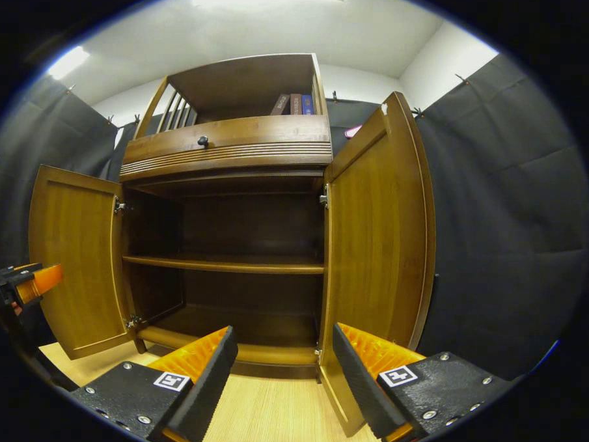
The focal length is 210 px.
Looking at point 198,243 and point 398,90, the one further back is point 398,90.
Measured point to point, point 259,323 and point 398,90 are 93.3 in apart.
The Euclidean distance from point 161,347 to point 355,168 measures 32.3 in.
Measured in 3D, the distance from point 232,135 to point 269,332 is 26.3 in.
Of point 232,135 and point 269,332, the one in front from the camera's view is point 232,135.
The camera is separated from point 355,168 by 10.7 in.
The distance from the camera to point 161,347 is 18.9 in.
